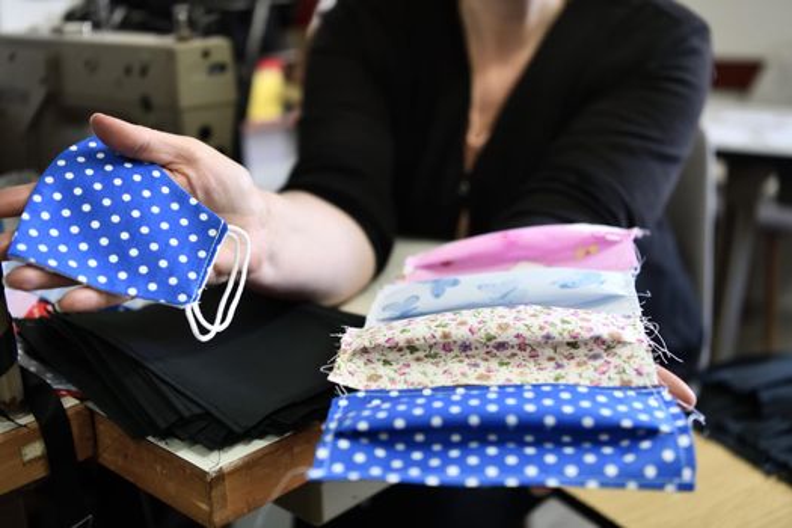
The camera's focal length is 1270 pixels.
- Please report the distance between the lens and the surface at (420, 269). In cm, please. Format: JSON
- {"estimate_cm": 89.6}
- Please report the distance between the lens and the white elastic ear loop at (227, 293). In cm, please. Format: JSON
- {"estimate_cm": 76.6}
- Please report the distance between the lens and the blue polka dot fabric mask at (509, 438). In cm, please. Format: JSON
- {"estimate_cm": 66.8}
